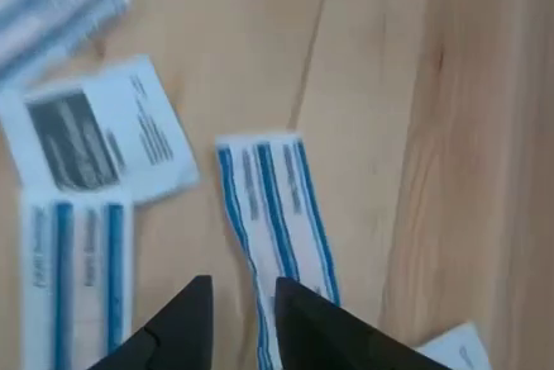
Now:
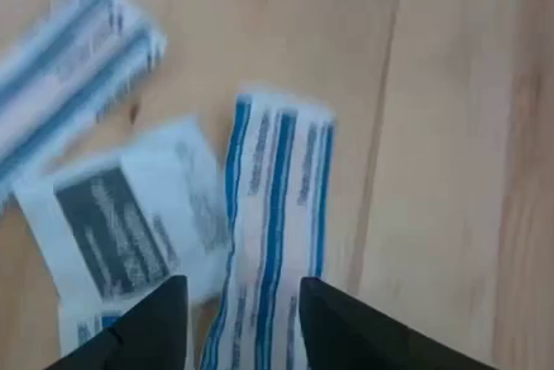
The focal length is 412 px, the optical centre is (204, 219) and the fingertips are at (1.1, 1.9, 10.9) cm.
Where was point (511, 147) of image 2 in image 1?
[415, 106]
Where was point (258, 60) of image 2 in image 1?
[208, 18]
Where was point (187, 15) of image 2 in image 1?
out of view
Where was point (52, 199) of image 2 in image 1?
[25, 112]
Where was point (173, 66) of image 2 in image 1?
[138, 17]
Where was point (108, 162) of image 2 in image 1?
[74, 87]
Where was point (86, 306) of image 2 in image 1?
[45, 195]
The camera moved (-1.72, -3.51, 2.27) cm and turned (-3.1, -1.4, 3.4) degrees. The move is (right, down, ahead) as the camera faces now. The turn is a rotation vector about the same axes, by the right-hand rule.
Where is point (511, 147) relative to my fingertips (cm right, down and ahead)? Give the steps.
Match in image 1: (415, 106)
Lens distortion: small
Without the rotation = (415, 106) rotated by (3.1, 1.4, -3.4) degrees = (424, 67)
Disparity in x = 424 - 511 = -87 px
Pixels from centre = 424 - 204 = 220 px
Depth = (focal length * move right - pixels from centre * move ahead) / disparity = (412 * (-1.72) - 220 * 2.27) / (-87) = (-708.64 - 499.4) / (-87) = -1208.04 / (-87) = 13.9 cm
Right of the camera ~ 10.5 cm
Down from the camera ~ -2.5 cm
From the fingertips = (right, down, depth) - fingertips = (10.5, -2.5, 13.9) - (1.1, 1.9, 10.9) = (9.4, -4.4, 3.0) cm
Would the fingertips close on that exact spot? no
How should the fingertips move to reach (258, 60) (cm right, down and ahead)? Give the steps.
Match in image 1: (208, 18)
Lens distortion: small
Without the rotation = (208, 18) rotated by (3.1, 1.4, -3.4) degrees = (205, -11)
Disparity in y = -11 - 60 = -71 px
Pixels from centre = -11 - 219 = -230 px
Depth = (focal length * move down - pixels from centre * move ahead) / disparity = (412 * (-3.51) - (-230) * 2.27) / (-71) = (-1446.12 - (-522.1)) / (-71) = -924.02 / (-71) = 13.0 cm
Right of the camera = (x - centre x) * depth / focal length = (258 - 204) * 13.0 / 412 = 1.7 cm
Down from the camera = (y - centre y) * depth / focal length = (60 - 219) * 13.0 / 412 = -5.0 cm
From the fingertips = (right, down, depth) - fingertips = (1.7, -5.0, 13.0) - (1.1, 1.9, 10.9) = (0.6, -6.9, 2.1) cm
Would the fingertips close on that exact spot? no
